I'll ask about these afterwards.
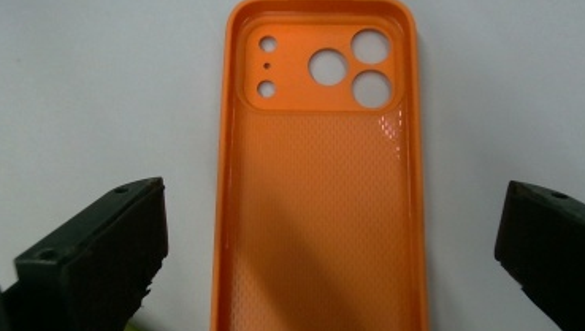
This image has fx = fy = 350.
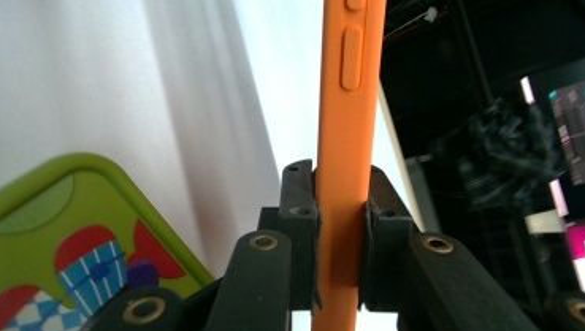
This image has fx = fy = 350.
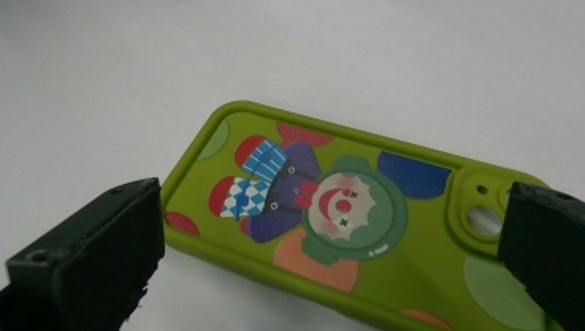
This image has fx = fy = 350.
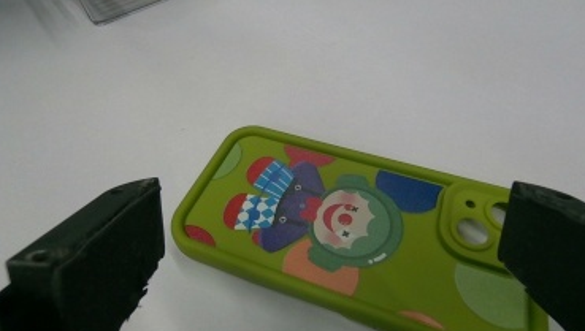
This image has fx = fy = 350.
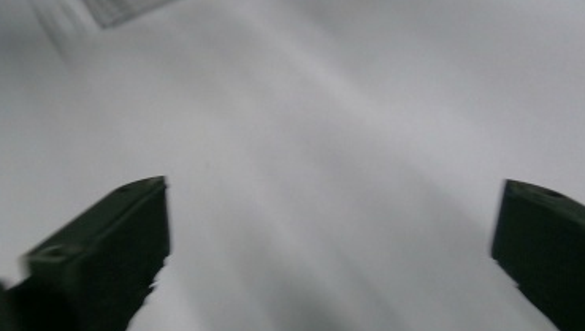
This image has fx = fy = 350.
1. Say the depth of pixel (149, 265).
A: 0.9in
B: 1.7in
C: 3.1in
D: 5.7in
C
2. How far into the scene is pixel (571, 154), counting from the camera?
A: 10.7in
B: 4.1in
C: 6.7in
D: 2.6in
C
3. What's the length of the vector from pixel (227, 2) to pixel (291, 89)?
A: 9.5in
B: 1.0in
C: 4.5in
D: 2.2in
C
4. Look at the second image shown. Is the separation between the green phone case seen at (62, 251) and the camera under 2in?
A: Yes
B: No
B
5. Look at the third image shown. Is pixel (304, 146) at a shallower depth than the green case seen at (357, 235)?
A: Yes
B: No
B
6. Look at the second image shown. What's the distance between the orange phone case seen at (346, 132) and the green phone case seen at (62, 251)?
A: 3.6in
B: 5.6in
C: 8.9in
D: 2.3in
A
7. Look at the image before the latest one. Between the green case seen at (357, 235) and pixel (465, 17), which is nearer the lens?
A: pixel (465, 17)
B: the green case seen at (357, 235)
B
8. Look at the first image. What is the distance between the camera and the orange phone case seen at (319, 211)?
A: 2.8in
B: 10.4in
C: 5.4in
C
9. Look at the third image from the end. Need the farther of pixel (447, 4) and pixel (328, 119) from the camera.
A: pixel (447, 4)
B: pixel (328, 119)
A
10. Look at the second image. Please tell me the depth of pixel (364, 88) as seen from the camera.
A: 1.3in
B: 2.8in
B
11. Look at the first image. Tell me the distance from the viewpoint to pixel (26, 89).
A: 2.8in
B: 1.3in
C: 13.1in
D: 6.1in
D
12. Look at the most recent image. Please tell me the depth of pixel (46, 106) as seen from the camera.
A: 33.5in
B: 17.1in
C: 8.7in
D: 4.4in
C
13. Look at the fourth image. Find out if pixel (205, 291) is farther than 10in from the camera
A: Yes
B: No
B
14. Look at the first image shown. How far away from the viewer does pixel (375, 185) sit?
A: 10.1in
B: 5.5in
B
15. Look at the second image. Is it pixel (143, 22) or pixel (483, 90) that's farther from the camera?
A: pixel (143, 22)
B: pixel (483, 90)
B
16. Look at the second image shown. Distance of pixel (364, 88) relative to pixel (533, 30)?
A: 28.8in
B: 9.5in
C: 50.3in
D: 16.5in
C
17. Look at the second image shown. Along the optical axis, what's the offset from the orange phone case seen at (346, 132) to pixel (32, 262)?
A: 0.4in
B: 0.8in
B
